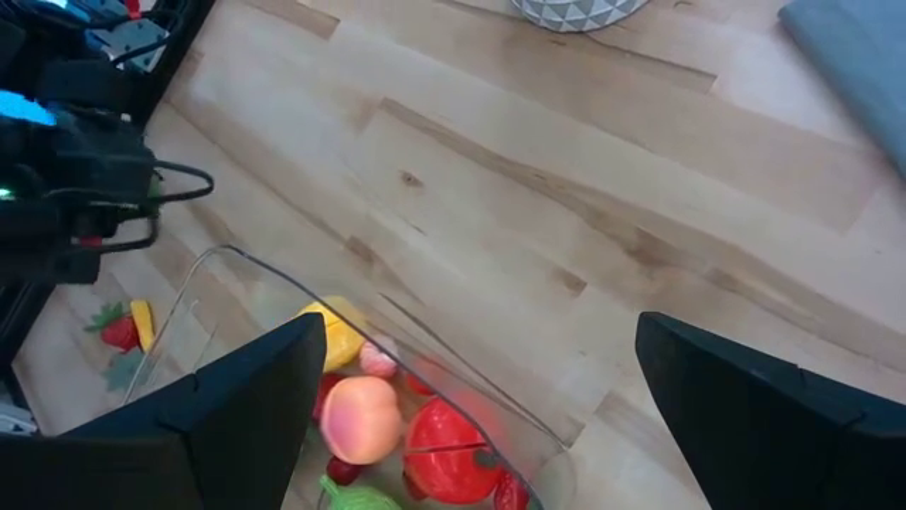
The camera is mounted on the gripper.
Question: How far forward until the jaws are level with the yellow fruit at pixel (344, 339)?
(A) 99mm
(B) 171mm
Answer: B

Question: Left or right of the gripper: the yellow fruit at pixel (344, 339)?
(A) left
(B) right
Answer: A

